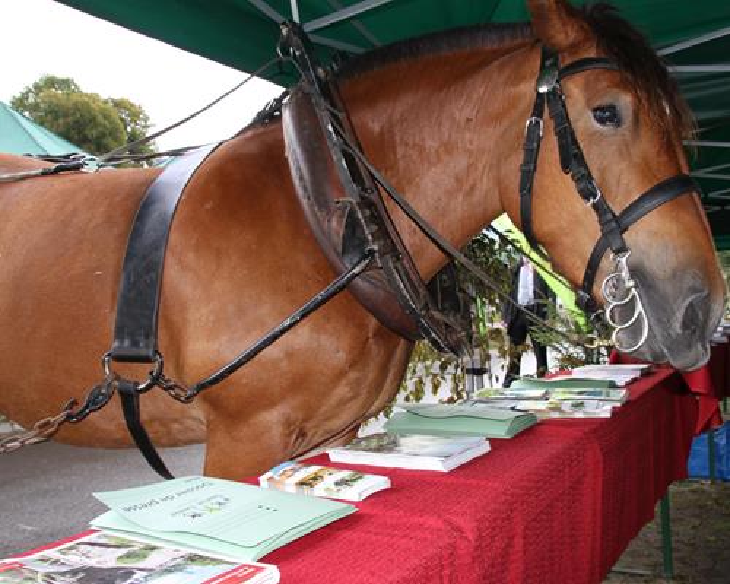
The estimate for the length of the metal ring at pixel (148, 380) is 9 cm.
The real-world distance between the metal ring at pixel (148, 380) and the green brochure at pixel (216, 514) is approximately 46 cm.
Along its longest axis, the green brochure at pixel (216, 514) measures 30 cm.
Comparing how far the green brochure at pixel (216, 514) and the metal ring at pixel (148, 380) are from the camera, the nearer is the green brochure.
